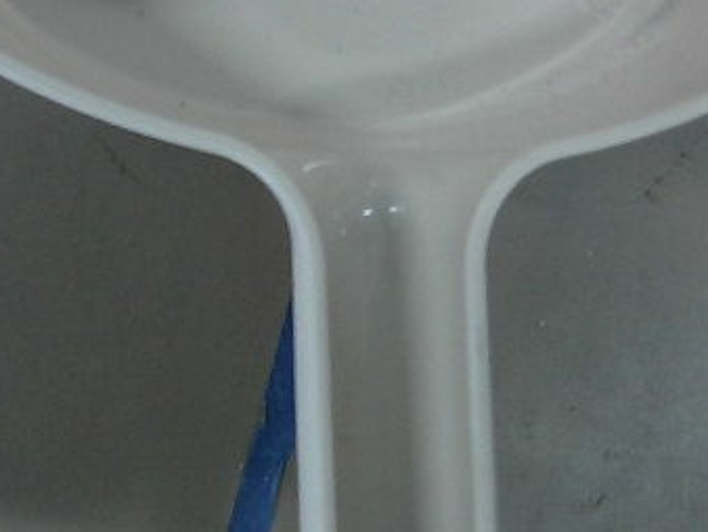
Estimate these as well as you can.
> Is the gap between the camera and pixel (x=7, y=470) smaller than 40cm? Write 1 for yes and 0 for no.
1
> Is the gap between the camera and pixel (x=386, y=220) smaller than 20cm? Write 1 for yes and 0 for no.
1
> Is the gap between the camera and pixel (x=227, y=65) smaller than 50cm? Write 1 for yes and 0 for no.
1
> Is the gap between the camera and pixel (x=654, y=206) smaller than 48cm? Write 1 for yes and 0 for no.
1
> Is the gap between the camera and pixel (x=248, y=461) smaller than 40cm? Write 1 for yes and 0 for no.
1
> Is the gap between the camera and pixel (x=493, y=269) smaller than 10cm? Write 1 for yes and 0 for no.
0
